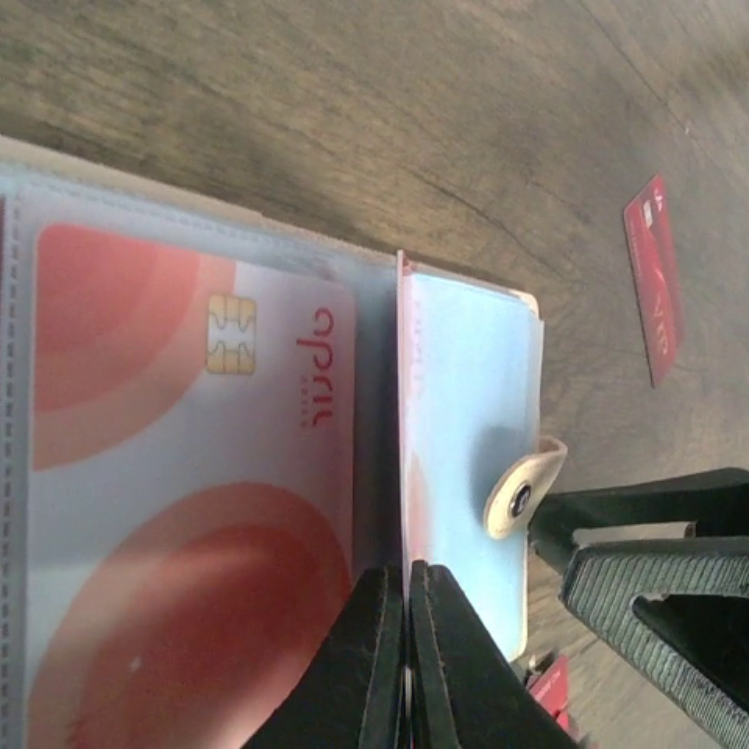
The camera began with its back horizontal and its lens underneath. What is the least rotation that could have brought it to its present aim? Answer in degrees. Roughly 48 degrees.
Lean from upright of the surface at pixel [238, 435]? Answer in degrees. Roughly 89 degrees.
